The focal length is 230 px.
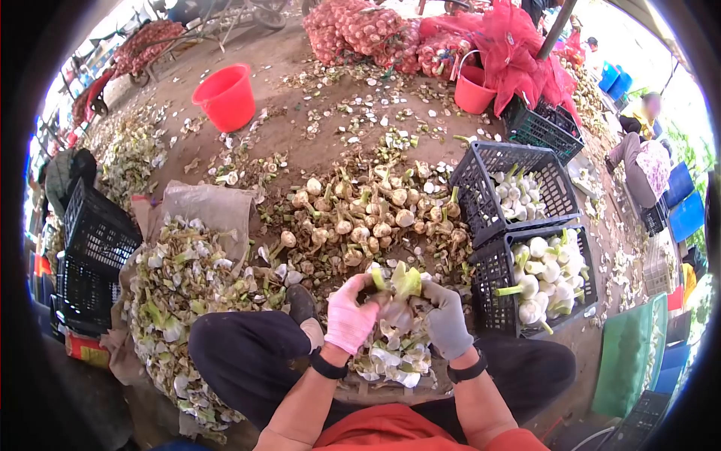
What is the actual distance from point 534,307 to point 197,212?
113.2 cm

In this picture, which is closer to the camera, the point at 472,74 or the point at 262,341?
the point at 262,341

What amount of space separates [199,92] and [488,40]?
57.36 inches

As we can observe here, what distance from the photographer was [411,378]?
0.555m

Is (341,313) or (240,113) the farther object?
(240,113)

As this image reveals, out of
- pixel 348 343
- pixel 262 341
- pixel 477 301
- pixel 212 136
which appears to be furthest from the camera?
pixel 212 136

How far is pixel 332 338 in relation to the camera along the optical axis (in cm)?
28.4

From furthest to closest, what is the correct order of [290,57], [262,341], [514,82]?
[290,57], [514,82], [262,341]

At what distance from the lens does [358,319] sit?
295 millimetres

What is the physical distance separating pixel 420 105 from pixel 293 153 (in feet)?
2.165

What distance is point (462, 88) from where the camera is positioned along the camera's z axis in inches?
38.26

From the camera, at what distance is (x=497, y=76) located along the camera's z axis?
894mm

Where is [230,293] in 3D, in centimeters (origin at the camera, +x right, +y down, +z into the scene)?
(-43.6, 21.5, 57.8)

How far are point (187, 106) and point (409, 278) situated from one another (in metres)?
1.708

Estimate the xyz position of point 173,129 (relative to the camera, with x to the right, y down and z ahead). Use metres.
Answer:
(-1.258, -0.581, 0.939)

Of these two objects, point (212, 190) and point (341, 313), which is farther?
point (212, 190)

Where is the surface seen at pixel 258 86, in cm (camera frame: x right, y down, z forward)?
(-68.6, -81.0, 107.2)

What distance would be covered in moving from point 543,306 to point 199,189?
1.217 meters

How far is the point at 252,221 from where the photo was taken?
2.482 ft

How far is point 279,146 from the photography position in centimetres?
89.8

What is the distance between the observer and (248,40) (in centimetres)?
130.1

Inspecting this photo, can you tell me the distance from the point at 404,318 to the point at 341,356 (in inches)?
4.40

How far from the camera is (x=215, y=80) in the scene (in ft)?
2.413
